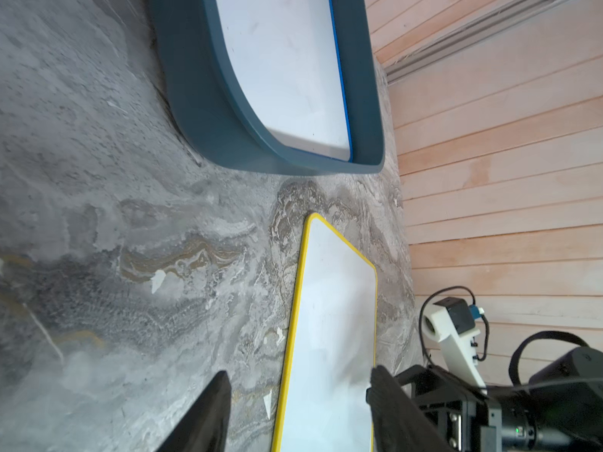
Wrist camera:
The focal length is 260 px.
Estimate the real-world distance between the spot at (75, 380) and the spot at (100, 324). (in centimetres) 2.3
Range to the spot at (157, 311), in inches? 5.7
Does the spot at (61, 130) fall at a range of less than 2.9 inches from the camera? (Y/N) N
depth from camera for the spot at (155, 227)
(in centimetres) 15.1
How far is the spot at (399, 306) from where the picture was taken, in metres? 0.521
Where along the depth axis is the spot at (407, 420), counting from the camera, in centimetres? 6.6
